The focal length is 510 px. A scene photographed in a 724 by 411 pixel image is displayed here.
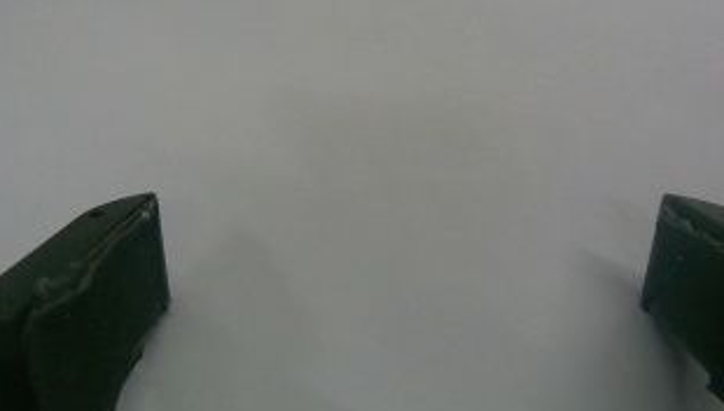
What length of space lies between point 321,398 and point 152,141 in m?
0.074

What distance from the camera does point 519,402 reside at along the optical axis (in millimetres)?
97

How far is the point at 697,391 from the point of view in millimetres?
91

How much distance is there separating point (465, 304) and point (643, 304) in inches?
1.40

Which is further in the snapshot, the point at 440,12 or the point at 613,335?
the point at 440,12

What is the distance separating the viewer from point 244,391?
97 mm

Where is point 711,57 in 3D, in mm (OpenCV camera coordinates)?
(97, -41, 139)

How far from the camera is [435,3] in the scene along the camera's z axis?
15.3 cm

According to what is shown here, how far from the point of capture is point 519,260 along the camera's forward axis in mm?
111

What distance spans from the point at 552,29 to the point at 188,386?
0.133m

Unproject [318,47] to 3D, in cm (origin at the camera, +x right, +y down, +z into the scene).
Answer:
(-1.2, -4.5, 14.2)

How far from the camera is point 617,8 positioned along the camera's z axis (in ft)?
0.497

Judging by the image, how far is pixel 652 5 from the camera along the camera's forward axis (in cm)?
15.2

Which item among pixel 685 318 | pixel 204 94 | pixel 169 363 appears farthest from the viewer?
pixel 204 94

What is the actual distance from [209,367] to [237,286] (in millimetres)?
17

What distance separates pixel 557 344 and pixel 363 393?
40 millimetres

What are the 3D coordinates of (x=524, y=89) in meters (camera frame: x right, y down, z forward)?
(0.043, -0.031, 0.134)

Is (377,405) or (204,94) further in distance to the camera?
(204,94)

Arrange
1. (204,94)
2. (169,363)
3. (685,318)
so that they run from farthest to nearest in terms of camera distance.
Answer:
(204,94), (169,363), (685,318)

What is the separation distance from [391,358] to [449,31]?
0.094 m

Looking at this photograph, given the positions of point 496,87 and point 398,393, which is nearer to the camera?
point 398,393

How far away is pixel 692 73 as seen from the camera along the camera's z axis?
0.446 ft

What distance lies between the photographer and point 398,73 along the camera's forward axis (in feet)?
0.449
